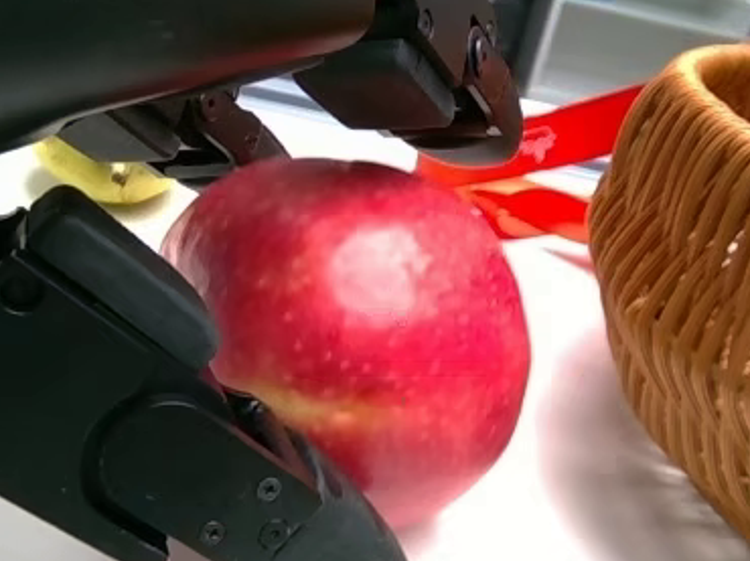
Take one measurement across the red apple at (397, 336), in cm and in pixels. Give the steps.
Physical size ≈ 6.7 cm
Edge pixels: (214, 183), (511, 432)
Size in the image = √((511 - 214)² + (432 - 183)²) = 388 px
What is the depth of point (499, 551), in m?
0.168
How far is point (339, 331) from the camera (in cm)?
12.2
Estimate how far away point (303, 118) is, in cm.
40.0
